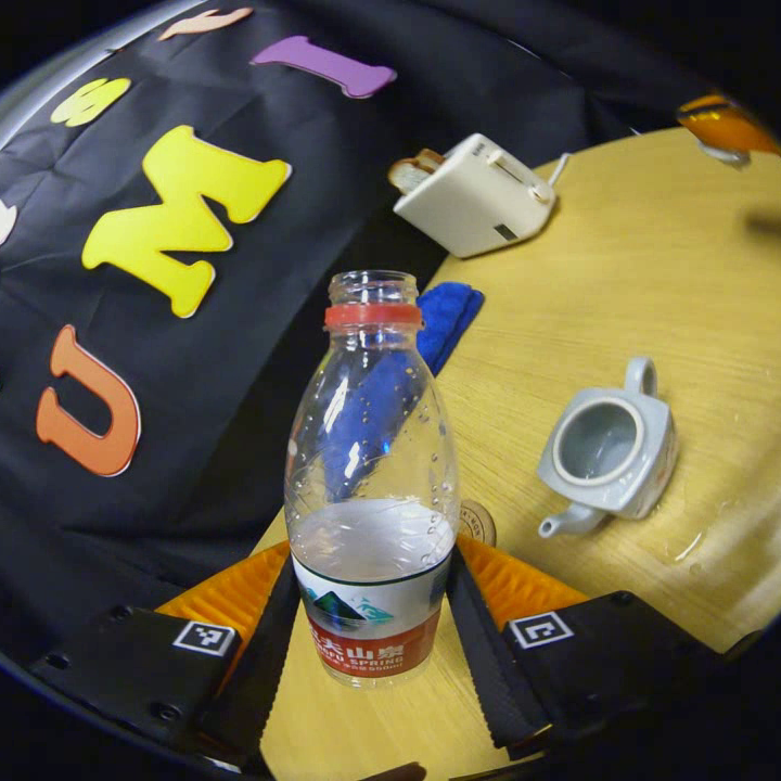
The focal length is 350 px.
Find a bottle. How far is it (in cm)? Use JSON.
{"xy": [369, 459], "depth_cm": 9.3}
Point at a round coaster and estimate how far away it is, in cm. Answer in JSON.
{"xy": [475, 516], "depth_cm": 21.3}
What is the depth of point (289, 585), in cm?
10.0
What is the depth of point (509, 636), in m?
0.061
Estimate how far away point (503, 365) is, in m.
0.294
